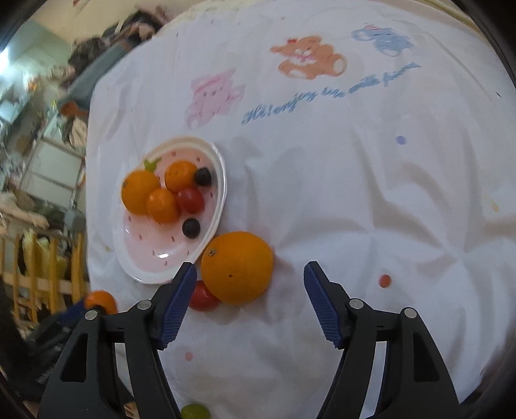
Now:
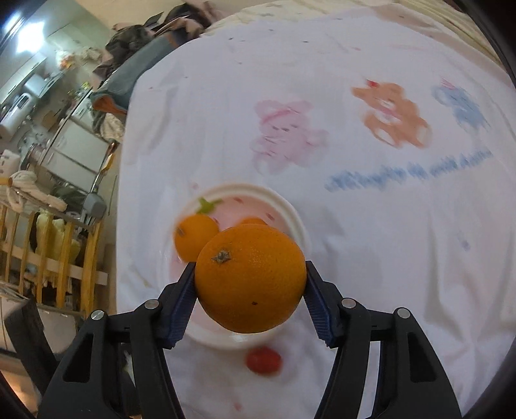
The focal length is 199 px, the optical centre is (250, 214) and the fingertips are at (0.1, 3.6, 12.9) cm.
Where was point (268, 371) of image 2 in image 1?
[210, 308]
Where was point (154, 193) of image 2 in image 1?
[112, 172]
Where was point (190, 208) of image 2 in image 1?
[135, 169]
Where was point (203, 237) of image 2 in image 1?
[144, 185]
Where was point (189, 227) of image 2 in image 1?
[131, 179]
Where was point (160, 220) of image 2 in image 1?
[117, 191]
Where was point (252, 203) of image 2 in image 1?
[183, 152]
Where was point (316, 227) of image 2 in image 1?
[235, 156]
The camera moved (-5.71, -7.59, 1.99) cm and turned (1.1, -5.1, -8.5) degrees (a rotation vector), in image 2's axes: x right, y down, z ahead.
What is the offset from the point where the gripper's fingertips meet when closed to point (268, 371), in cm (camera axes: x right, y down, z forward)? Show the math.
In image 1: (210, 308)
Lens distortion: too large to triangulate
Depth by eye ~ 15.0 cm
Right of the camera ~ 1.8 cm
Down from the camera ~ 15.5 cm
Offset = (right, down, depth) - fingertips = (1.8, 15.5, 15.0) - (0.1, 3.6, 12.9) = (1.7, 11.9, 2.1) cm
Between the fingers? no
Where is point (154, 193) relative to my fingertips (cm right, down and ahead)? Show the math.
In image 1: (112, 172)
Lens distortion: too large to triangulate
Depth by eye ~ 31.4 cm
Right of the camera ~ -16.5 cm
Down from the camera ~ -3.6 cm
Offset = (right, down, depth) - fingertips = (-16.5, -3.6, 31.4) - (0.1, 3.6, 12.9) = (-16.6, -7.2, 18.5) cm
Between the fingers? no
